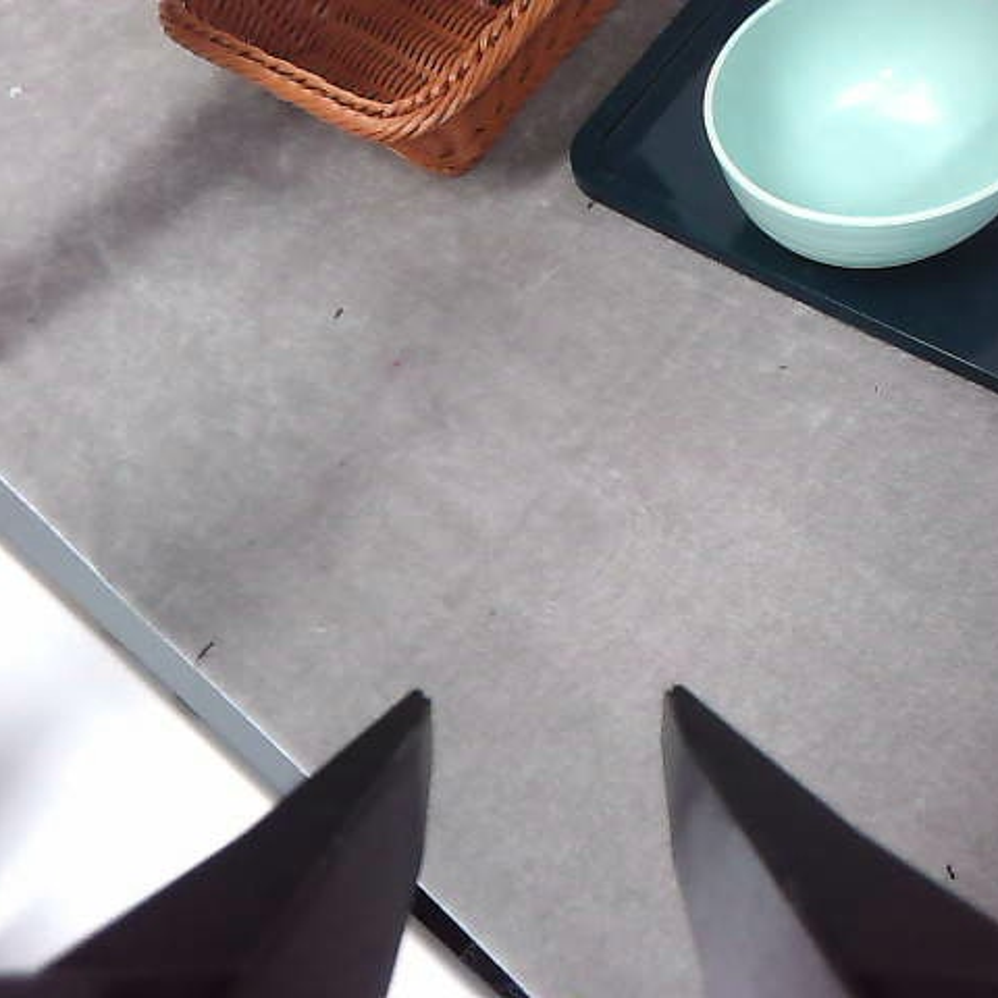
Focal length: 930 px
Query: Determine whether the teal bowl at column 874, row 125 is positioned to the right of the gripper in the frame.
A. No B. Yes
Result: B
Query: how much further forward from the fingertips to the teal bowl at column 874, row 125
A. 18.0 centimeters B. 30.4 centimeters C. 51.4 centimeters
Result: B
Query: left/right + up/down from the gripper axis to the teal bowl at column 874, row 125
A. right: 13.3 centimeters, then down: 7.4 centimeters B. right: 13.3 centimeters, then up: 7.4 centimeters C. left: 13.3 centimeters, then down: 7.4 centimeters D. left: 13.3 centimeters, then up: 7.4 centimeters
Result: B
